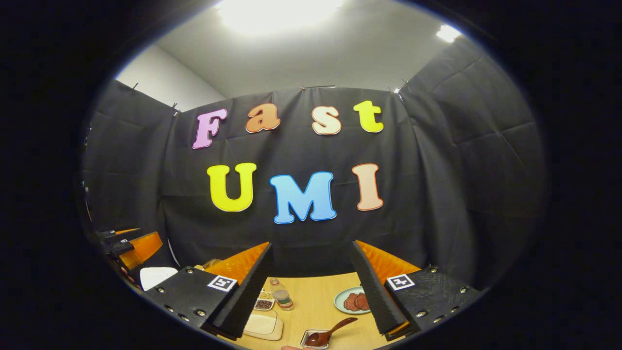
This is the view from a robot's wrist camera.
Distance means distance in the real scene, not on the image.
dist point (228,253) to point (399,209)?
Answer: ~102.6 cm
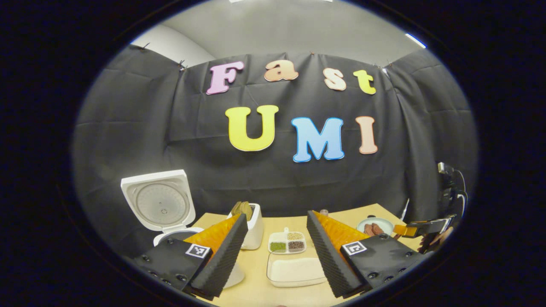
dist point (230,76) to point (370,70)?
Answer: ~123.4 cm
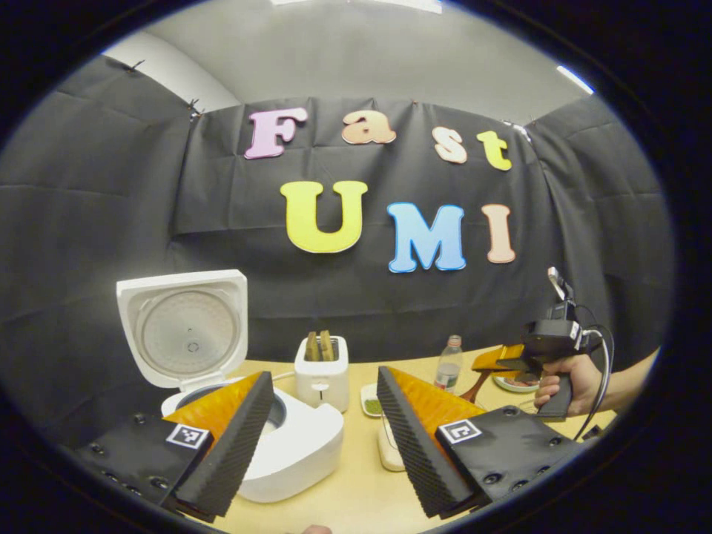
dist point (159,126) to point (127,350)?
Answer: ~112.8 cm
